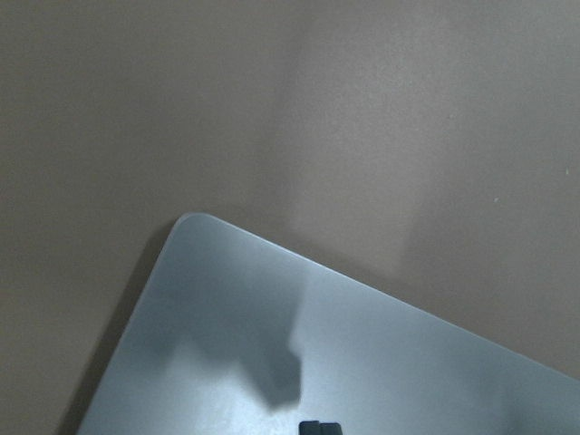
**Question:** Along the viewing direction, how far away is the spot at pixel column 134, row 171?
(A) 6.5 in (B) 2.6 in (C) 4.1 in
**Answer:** A

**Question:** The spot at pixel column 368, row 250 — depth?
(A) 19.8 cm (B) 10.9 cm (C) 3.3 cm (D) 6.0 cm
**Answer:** A

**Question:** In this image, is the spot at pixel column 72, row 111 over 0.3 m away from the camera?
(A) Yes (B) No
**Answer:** B

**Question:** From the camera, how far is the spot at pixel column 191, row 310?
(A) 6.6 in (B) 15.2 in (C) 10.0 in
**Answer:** A

